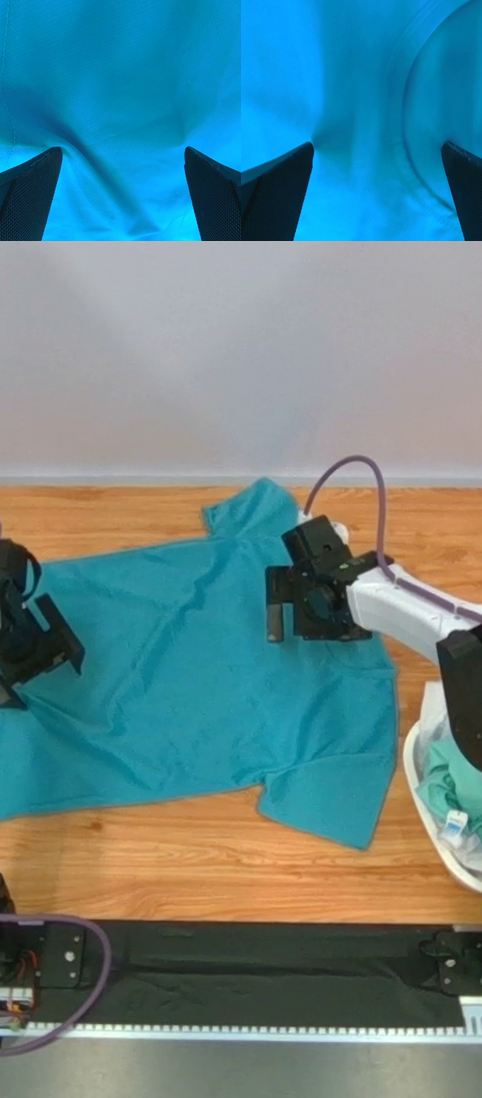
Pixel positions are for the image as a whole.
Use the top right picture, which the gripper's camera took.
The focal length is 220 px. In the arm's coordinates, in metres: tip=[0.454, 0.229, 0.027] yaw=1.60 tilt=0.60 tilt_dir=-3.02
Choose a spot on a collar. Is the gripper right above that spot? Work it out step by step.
Collar: pixel (410, 100)
Spot straight below the gripper: (379, 143)
Gap right in the image ≈ 0.021 m
Gap up in the image ≈ 0.030 m
Image right, in the arm's axes = (cos(yaw), sin(yaw)) = (cos(1.60), sin(1.60)) = (-0.029, 1.000)
Image up, in the arm's axes = (-sin(yaw), cos(yaw)) = (-1.000, -0.029)
Move = gap right × image right + gap up × image up = 0.021 × (-0.029, 1.000) + 0.030 × (-1.000, -0.029) = (-0.031, 0.020) m
Goal = tip + move = (0.454, 0.229) + (-0.031, 0.020) = (0.423, 0.249) m
Distance to move = √((-0.031)² + 0.020²) = 0.037 m
Lined up (within 0.02 m)? 0.037 ≥ 0.02, so no
